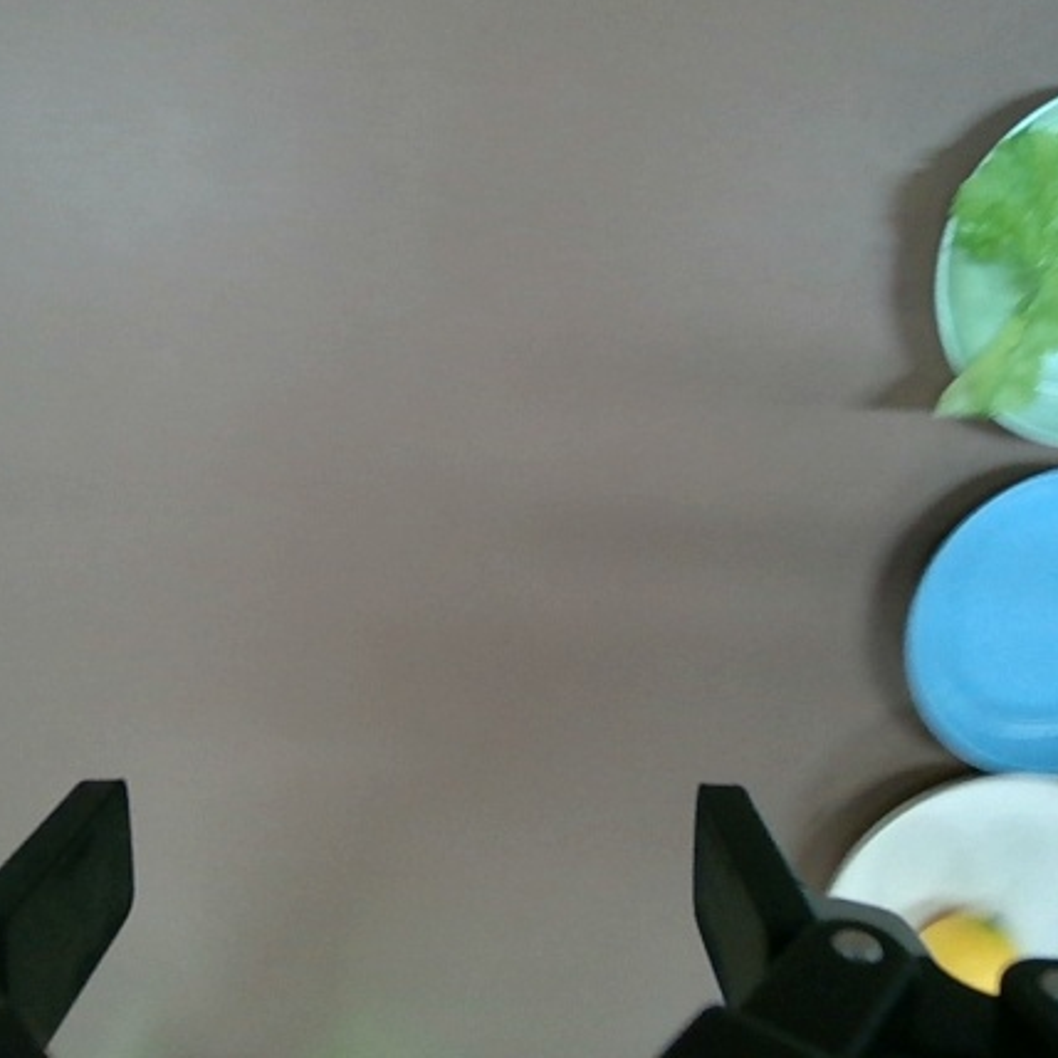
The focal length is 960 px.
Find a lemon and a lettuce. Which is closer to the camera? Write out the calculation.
Lemon: pixel (967, 945), depth ~ 61.7 cm
Lettuce: pixel (1039, 216), depth ~ 50.3 cm
Compare the depths: 50.3 < 61.7
Closer: lettuce
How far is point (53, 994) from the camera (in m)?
0.122
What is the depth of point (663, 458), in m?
0.560
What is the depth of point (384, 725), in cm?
59.6
